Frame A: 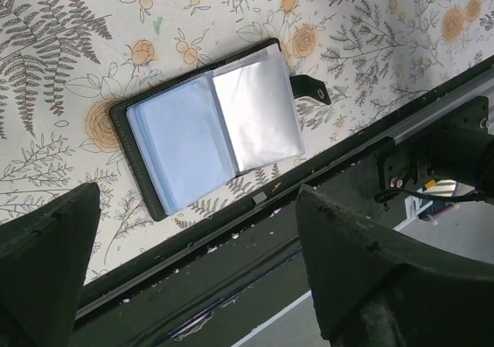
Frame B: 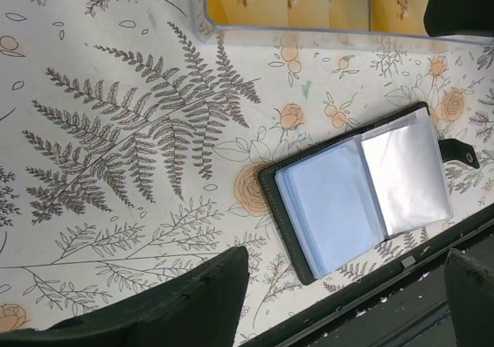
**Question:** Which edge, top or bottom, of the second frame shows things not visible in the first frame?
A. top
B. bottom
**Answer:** A

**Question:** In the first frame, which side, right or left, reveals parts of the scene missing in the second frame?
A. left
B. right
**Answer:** B

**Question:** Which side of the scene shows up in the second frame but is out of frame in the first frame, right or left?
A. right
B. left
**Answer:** B

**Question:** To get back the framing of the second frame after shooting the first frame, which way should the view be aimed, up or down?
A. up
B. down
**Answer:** A

